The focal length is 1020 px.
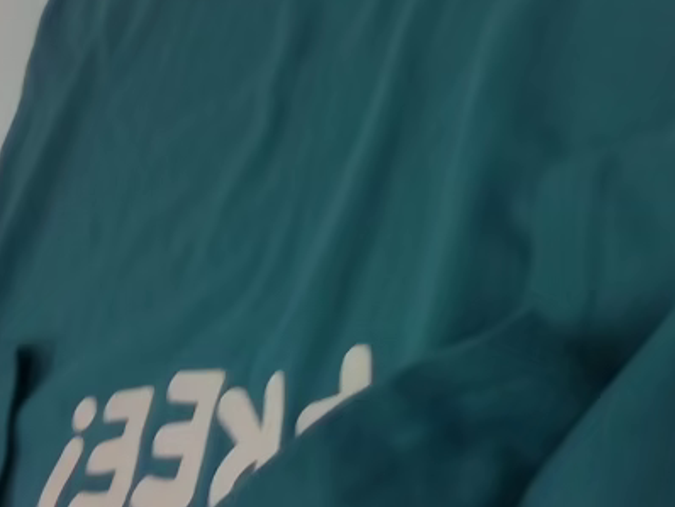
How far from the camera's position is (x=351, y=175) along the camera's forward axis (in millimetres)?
368

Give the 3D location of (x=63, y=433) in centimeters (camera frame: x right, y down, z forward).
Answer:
(-11.3, 7.5, 43.4)

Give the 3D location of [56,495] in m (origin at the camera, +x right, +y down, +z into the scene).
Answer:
(-0.111, 0.096, 0.415)

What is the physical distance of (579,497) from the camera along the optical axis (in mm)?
230

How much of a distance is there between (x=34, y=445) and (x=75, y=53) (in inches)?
10.28

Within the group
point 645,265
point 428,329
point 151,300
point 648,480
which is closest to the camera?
point 648,480

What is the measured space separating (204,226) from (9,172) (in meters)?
0.219

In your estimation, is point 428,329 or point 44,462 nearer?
point 428,329

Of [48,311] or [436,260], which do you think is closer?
[436,260]

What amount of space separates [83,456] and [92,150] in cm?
18.5

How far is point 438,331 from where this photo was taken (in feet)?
0.972

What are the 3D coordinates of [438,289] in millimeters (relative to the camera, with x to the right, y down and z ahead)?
(30, 11, 303)

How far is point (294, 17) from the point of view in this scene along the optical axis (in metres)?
0.454

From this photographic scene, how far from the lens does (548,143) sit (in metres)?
0.303

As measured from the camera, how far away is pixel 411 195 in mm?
341

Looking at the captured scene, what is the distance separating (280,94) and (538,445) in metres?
0.224

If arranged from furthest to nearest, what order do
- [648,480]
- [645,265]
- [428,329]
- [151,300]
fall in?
[151,300], [428,329], [645,265], [648,480]

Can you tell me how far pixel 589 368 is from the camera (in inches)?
10.05

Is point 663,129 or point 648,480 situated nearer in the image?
point 648,480

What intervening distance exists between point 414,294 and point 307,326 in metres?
0.049

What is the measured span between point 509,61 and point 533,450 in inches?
5.34

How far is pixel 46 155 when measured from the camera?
0.569m

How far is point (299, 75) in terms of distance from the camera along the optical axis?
0.429m
